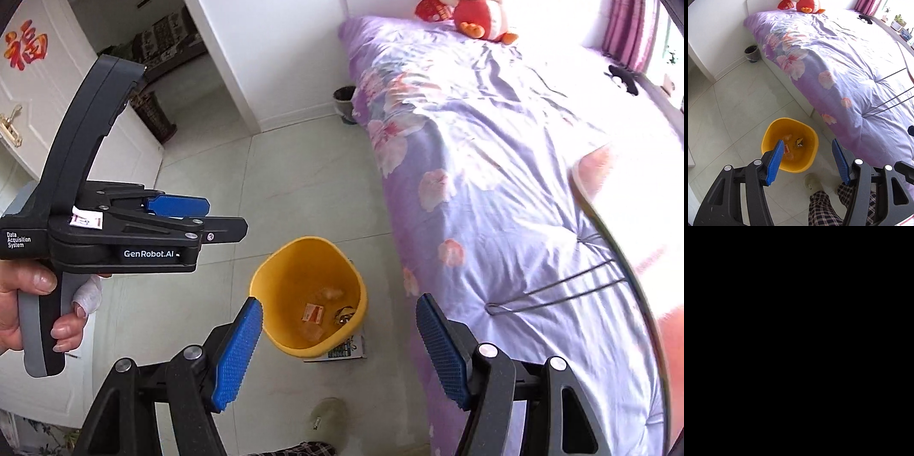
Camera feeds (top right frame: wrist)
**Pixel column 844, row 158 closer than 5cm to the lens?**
No.

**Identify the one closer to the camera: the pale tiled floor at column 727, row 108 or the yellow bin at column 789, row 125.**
The yellow bin.

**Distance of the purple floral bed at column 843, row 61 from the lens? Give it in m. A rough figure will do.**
0.45m.

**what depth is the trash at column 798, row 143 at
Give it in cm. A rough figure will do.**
59cm.

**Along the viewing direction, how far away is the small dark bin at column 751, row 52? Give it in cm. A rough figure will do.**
95cm.

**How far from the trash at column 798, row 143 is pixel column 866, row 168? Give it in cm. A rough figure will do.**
55cm.

